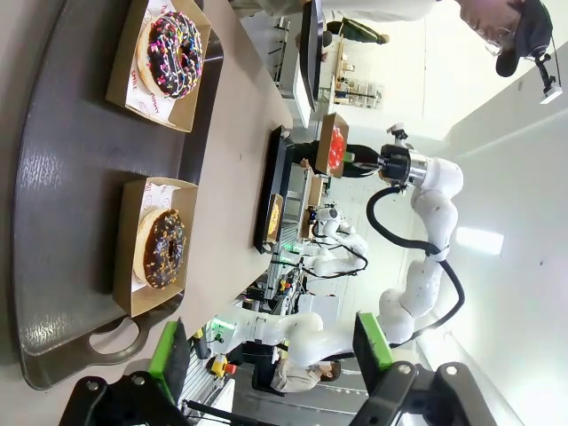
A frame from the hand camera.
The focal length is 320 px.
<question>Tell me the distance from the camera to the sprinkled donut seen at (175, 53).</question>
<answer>Looks like 28.1 cm.</answer>
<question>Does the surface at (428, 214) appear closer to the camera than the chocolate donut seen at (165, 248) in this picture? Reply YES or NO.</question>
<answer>NO</answer>
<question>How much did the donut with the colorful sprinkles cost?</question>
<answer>Can't tell from the photo</answer>
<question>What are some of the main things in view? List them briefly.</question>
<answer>Donuts in boxes, a dark tray, robot arms, a table, people</answer>
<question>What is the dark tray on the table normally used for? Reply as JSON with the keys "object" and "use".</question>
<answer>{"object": "tray", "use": "carrying or serving food and other items"}</answer>
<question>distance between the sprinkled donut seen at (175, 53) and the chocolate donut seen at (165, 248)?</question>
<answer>Just about 21.4 cm.</answer>
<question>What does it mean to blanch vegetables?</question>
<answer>Boil them briefly, then cool in ice water</answer>
